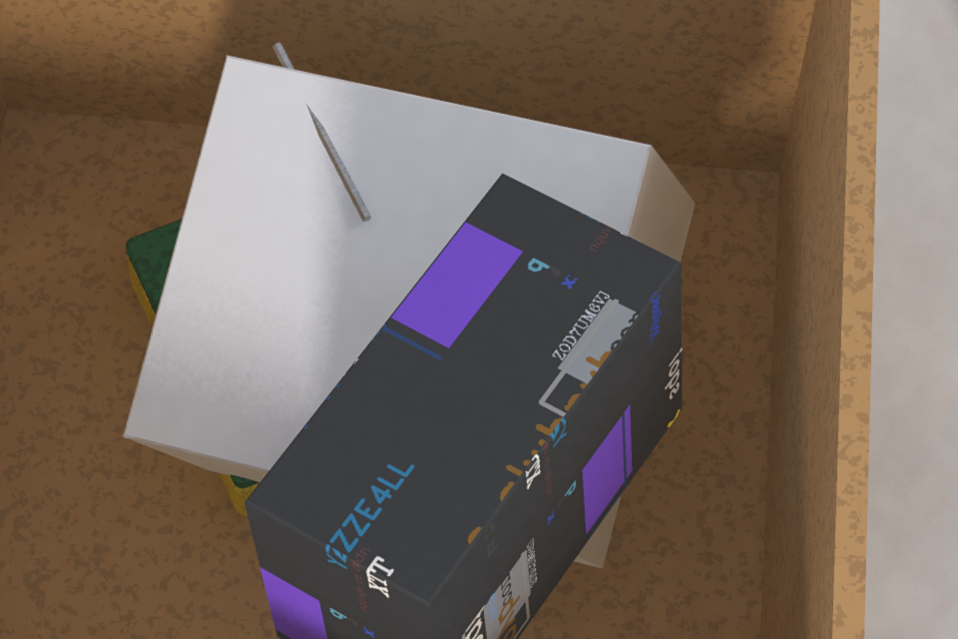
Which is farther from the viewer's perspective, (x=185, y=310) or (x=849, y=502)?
(x=185, y=310)

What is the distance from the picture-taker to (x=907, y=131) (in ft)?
3.737

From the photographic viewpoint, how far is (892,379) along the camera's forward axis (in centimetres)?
108.9

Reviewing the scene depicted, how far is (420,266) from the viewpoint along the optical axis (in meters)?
0.949

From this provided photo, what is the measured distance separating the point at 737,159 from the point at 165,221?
20.8 centimetres

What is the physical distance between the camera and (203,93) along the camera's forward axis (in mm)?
1110

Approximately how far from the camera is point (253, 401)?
953 millimetres

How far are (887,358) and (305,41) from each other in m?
0.234

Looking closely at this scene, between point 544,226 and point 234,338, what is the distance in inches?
5.46

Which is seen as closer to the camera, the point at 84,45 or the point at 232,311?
the point at 232,311

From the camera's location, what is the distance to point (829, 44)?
37.79 inches

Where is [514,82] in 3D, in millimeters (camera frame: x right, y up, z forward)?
(12, 83, 1087)

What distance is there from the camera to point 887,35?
1.159 meters

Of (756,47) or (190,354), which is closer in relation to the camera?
(190,354)

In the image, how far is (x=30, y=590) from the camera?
1040 mm

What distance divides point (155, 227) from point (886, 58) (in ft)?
0.918

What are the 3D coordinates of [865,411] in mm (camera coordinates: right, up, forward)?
(105, -25, 836)
